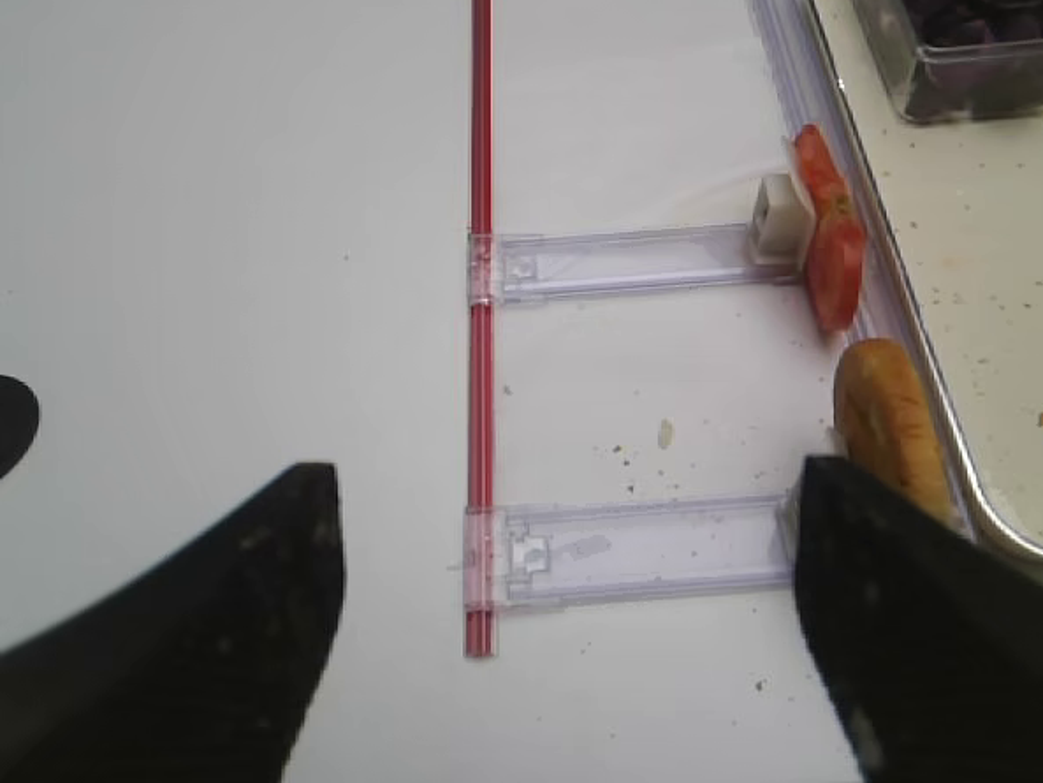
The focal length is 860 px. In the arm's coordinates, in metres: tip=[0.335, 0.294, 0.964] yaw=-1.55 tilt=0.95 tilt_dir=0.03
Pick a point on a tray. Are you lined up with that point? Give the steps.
Tray: at (998, 229)
Spot straight below the gripper: (573, 736)
Gap right in the picture ≈ 0.201 m
Gap up in the picture ≈ 0.211 m
Picture right, in the arm's axes = (cos(yaw), sin(yaw)) = (cos(-1.55), sin(-1.55)) = (0.021, -1.000)
Picture up, in the arm's axes = (-sin(yaw), cos(yaw)) = (1.000, 0.021)
Move = gap right · picture right + gap up · picture up = 0.201 · (0.021, -1.000) + 0.211 · (1.000, 0.021) = (0.215, -0.197) m
Goal = tip + move = (0.335, 0.294) + (0.215, -0.197) = (0.550, 0.097) m
Length of the move = √(0.215² + (-0.197)²) = 0.292 m
Lined up (within 0.02 m)? 0.292 ≥ 0.02, so no
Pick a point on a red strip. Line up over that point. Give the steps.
Red strip: at (479, 620)
Spot straight below the gripper: (573, 736)
Gap right in the picture ≈ -0.034 m
Gap up in the picture ≈ 0.039 m
Picture right, in the arm's axes = (cos(yaw), sin(yaw)) = (cos(-1.55), sin(-1.55)) = (0.021, -1.000)
Picture up, in the arm's axes = (-sin(yaw), cos(yaw)) = (1.000, 0.021)
Move = gap right · picture right + gap up · picture up = -0.034 · (0.021, -1.000) + 0.039 · (1.000, 0.021) = (0.038, 0.035) m
Goal = tip + move = (0.335, 0.294) + (0.038, 0.035) = (0.373, 0.329) m
Length of the move = √(0.038² + 0.035²) = 0.052 m
Lined up before the move (within 0.02 m)? 0.052 ≥ 0.02, so no
